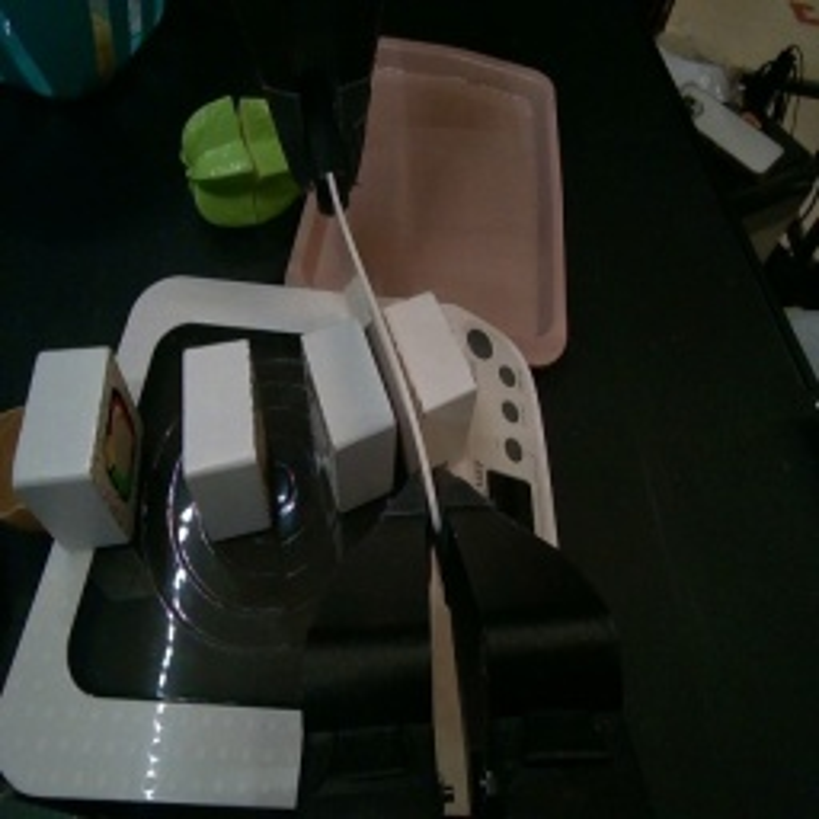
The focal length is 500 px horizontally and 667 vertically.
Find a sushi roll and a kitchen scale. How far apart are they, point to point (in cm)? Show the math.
Sushi roll: at (241, 433), depth ≈ 14.9 cm
Kitchen scale: at (132, 721), depth ≈ 14.9 cm
Offset in the image plane ≈ 7.3 cm
Depth offset = 14.9 - 14.9 = 0.0 cm
Total distance = √(offset in the image plane² + depth offset²) = √(7.3² + 0.0²) = 7.3 cm
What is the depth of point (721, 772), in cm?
19.0
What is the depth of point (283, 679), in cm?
16.0
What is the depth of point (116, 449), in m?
0.163
